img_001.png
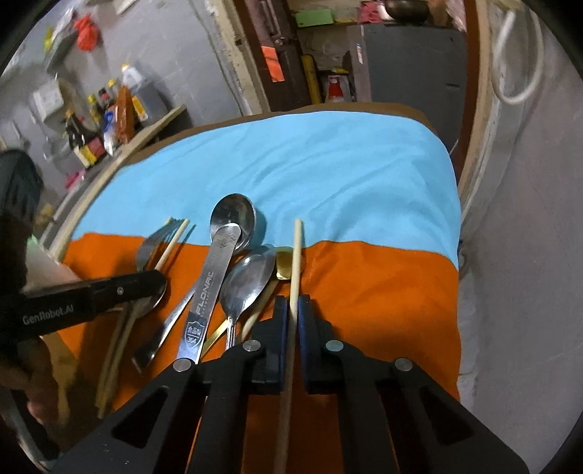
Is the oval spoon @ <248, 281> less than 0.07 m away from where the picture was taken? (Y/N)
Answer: N.
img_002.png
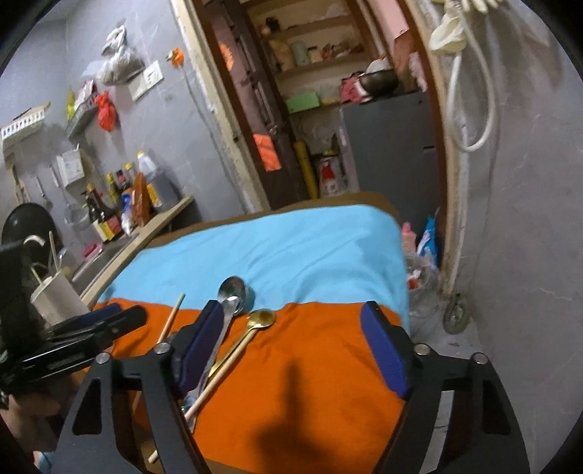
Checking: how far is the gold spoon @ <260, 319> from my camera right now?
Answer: About 0.206 m.
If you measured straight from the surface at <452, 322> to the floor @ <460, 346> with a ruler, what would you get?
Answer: About 0.118 m.
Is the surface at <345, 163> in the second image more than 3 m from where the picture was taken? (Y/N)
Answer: N.
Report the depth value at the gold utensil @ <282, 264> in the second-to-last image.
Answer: About 0.138 m.
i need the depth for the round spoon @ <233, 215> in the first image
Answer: About 0.157 m.
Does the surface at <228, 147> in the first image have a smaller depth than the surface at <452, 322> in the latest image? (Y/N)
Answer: Y.
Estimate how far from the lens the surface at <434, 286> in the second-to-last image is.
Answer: About 0.112 m.
